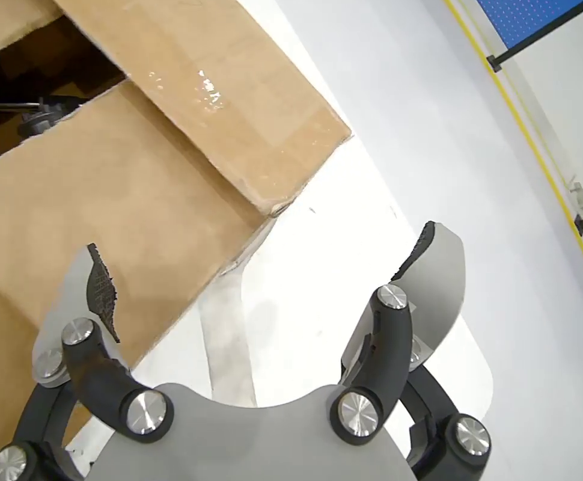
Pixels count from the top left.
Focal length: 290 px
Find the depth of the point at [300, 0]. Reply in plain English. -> Seen from the camera, the point at [300, 0] lies at a depth of 1.41 metres.
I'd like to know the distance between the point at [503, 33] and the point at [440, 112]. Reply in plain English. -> The vector from the point at [503, 33] to the point at [440, 112] has a length of 1.04 metres.
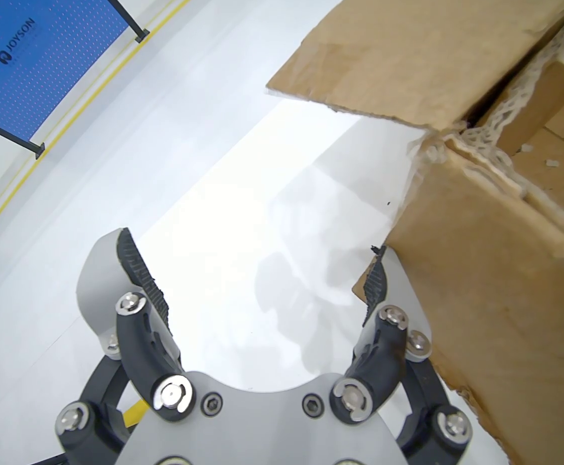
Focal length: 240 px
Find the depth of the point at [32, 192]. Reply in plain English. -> Seen from the camera, the point at [32, 192] lies at a depth of 1.77 metres.
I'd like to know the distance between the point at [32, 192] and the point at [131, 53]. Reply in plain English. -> The vector from the point at [32, 192] to the point at [131, 53] has a length of 1.45 metres.
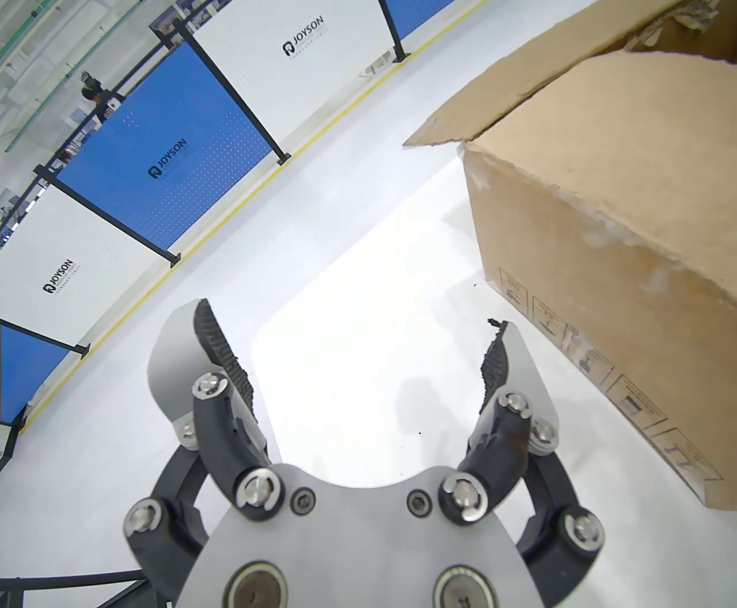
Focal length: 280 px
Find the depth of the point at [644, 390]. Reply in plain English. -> Seen from the camera, the point at [644, 390] lies at a depth of 0.15 metres.
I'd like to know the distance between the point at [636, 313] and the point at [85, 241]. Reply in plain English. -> The vector from the point at [636, 313] to the point at [85, 241] has a length of 3.23 metres.
